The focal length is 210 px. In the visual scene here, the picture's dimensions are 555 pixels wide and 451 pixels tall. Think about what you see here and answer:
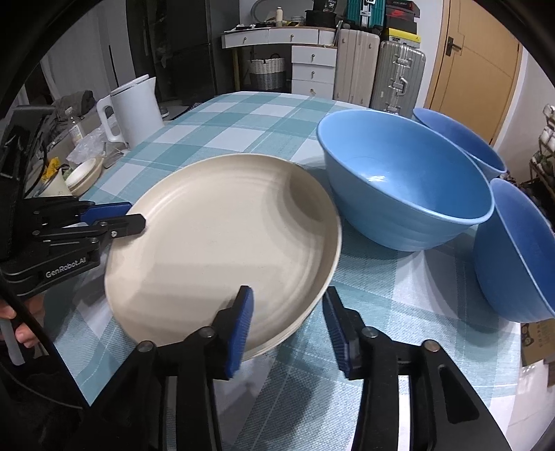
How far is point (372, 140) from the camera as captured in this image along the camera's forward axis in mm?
230

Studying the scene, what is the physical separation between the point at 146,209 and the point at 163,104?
301.3cm

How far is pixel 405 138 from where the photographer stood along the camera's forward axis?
220 mm

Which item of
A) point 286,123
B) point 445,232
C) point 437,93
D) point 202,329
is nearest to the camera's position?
point 202,329

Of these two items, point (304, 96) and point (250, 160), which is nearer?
point (250, 160)

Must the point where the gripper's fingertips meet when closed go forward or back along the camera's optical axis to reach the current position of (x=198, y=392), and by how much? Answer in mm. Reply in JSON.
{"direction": "back", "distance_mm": 84}

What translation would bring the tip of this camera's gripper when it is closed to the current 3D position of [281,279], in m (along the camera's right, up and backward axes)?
(-0.006, 0.004, -0.037)

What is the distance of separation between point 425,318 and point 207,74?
2539 millimetres

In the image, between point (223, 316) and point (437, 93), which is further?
point (437, 93)

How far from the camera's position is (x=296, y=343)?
0.148 meters

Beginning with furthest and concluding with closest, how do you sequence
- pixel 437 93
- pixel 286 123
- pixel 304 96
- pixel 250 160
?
pixel 437 93 > pixel 304 96 > pixel 286 123 > pixel 250 160

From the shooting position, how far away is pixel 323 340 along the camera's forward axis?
149mm

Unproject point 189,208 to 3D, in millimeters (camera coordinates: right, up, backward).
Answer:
(-106, 33, -211)

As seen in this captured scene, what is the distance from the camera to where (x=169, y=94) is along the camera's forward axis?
1990 millimetres

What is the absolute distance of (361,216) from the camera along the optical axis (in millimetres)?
156

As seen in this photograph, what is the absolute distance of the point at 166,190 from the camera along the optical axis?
210 mm

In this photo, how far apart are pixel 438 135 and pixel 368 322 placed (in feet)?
0.773

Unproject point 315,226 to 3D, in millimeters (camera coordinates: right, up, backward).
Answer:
(24, 11, -184)

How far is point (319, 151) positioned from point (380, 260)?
0.676ft

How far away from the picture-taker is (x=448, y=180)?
19.5 cm

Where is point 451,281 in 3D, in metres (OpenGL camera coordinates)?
(0.180, -0.046, -0.179)

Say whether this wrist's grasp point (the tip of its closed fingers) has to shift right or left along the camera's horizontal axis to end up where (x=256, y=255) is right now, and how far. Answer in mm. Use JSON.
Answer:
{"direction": "left", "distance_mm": 28}

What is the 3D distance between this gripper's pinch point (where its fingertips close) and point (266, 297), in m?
0.035

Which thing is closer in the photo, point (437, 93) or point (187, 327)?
point (187, 327)

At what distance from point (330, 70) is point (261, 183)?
181.0 cm

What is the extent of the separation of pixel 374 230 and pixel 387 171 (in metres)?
0.139

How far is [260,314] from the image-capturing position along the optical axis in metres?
0.149
